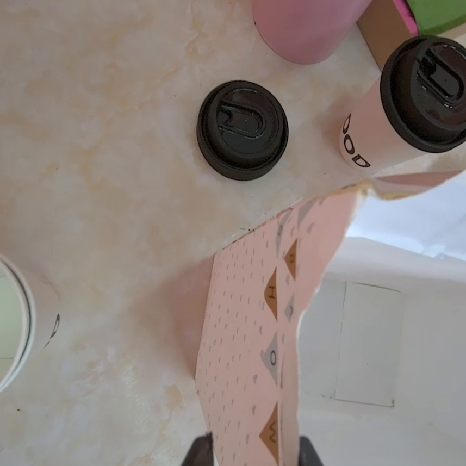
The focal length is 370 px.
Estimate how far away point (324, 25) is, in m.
0.336
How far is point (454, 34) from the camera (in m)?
0.412
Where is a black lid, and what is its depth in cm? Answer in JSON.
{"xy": [243, 126], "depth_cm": 34.2}
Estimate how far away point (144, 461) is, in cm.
31.7
